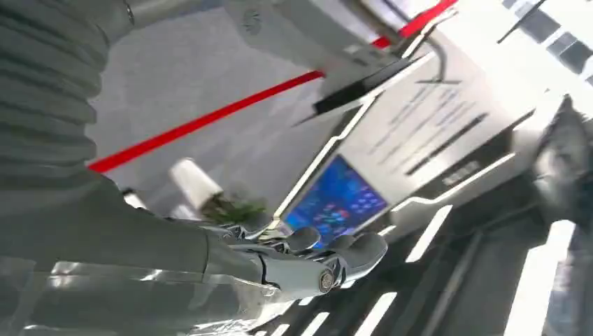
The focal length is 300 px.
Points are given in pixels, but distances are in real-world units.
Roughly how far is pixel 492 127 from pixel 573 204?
2.681 m

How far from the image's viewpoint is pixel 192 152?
2713mm

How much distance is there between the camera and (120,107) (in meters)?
1.663

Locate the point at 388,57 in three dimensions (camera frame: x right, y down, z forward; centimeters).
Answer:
(30.0, -37.2, 99.2)

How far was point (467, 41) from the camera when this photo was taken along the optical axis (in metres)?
4.196

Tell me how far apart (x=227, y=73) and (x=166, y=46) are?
60.1 cm

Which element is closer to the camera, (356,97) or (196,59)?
(356,97)

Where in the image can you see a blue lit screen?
(336, 203)

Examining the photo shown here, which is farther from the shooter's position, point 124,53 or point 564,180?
point 564,180

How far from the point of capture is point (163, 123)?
205.0 centimetres

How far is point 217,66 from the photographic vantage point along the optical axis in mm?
2021

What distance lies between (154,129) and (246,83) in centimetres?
81.5

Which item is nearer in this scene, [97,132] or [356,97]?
[356,97]

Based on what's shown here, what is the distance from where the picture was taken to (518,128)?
166.91 inches

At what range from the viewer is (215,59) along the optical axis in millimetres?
1959

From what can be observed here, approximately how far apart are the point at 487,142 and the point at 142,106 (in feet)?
15.435

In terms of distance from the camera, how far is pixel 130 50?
1451mm

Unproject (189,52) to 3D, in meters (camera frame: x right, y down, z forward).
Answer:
(-0.625, -0.683, 1.742)
